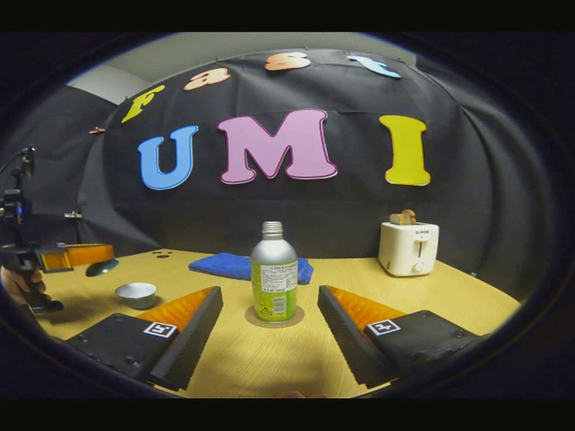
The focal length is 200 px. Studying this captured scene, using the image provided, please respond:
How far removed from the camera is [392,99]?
1.511 feet

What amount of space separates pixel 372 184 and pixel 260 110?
0.451 meters

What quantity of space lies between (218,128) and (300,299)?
637 millimetres

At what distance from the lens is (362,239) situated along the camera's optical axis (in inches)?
23.29

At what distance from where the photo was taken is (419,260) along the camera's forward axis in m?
0.366

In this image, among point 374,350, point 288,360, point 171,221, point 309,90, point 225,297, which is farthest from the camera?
point 171,221

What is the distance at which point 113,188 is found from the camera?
0.644 metres

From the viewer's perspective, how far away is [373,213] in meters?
0.562

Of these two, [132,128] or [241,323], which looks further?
[132,128]

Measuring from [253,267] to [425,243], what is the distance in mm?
388

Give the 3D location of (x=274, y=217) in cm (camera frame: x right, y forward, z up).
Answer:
(-4.1, 61.1, -0.8)

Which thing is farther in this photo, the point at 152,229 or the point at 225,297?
the point at 152,229

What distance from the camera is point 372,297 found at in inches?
12.92

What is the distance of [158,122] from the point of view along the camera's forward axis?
572 mm

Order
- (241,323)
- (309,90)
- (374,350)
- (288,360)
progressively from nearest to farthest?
1. (374,350)
2. (288,360)
3. (241,323)
4. (309,90)

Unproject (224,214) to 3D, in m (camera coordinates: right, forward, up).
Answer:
(-0.217, 0.630, 0.004)

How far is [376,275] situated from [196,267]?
0.522 metres

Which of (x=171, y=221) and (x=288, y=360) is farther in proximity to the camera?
(x=171, y=221)

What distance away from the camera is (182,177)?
1.939 feet

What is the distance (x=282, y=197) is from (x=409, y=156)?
0.453 m

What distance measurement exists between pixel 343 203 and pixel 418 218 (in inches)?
10.92

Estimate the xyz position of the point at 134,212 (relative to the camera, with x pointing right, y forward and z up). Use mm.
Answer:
(-701, 668, 24)

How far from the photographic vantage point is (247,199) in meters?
0.609
